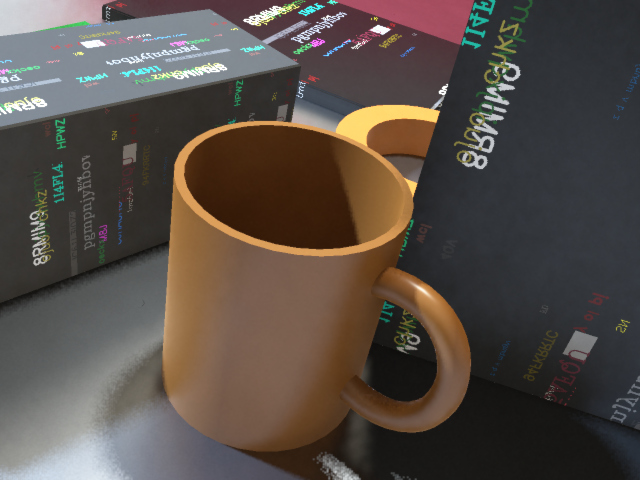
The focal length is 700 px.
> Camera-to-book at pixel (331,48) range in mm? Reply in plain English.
It's about 516 millimeters away.
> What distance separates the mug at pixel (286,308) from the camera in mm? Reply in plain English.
I'd say 200 millimeters.
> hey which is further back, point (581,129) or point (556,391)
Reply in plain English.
Point (556,391) is further.
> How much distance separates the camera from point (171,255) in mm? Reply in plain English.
220 millimeters.
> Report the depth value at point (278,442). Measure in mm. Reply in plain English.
239 millimeters from the camera.
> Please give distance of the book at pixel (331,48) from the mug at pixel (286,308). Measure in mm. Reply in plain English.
Around 355 millimeters.
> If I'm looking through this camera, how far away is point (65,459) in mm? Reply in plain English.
Roughly 225 millimeters from the viewpoint.
